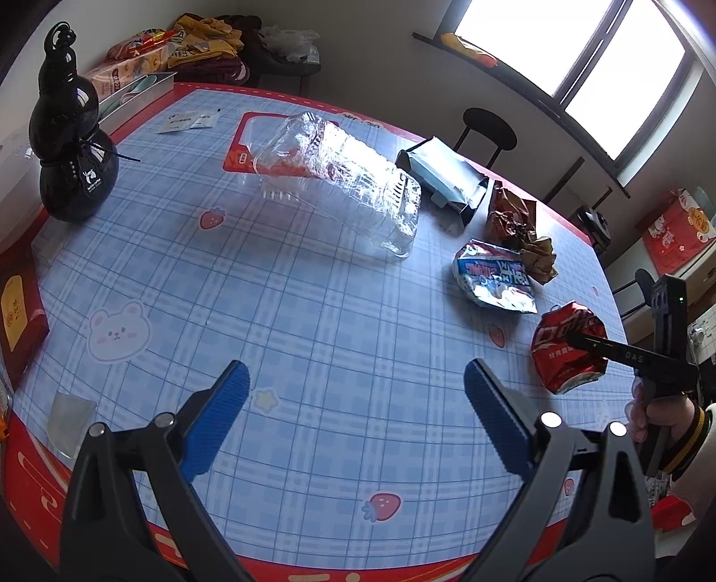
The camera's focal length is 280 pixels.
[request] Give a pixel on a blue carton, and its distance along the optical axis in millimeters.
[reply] (443, 179), 362 millimeters
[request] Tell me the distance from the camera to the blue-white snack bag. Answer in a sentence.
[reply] From the viewpoint of this photo, the blue-white snack bag is 293 millimeters away.
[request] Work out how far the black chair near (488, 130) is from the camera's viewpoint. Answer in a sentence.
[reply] Relative to the camera, the black chair near (488, 130) sits at a depth of 885 millimeters.
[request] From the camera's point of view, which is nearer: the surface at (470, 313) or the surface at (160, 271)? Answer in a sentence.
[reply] The surface at (470, 313) and the surface at (160, 271) differ in depth, and the closer of them is the surface at (160, 271).
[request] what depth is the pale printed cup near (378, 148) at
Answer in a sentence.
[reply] The camera can't see the pale printed cup from here.
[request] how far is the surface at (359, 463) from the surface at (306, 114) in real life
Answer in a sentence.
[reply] Measured in 3D, the distance from the surface at (306, 114) to the surface at (359, 463) is 319 millimeters.
